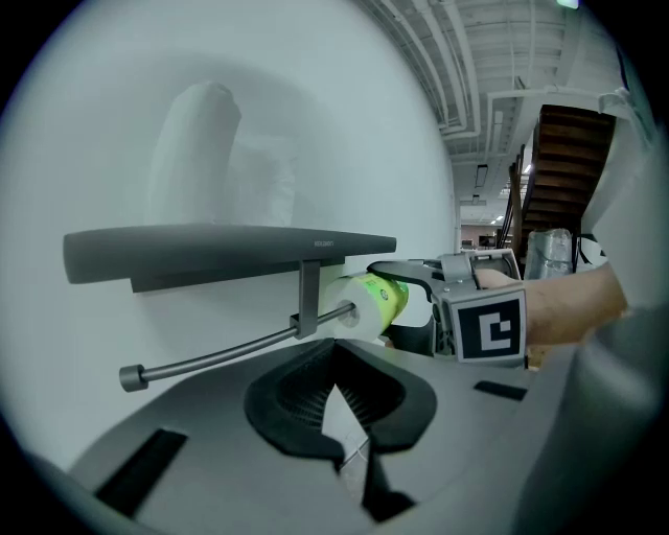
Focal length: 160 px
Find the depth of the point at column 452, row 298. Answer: 103 millimeters
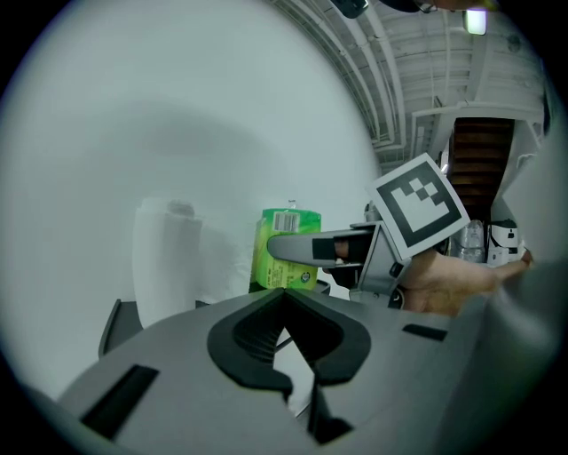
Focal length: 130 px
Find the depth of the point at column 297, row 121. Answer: 286 millimeters
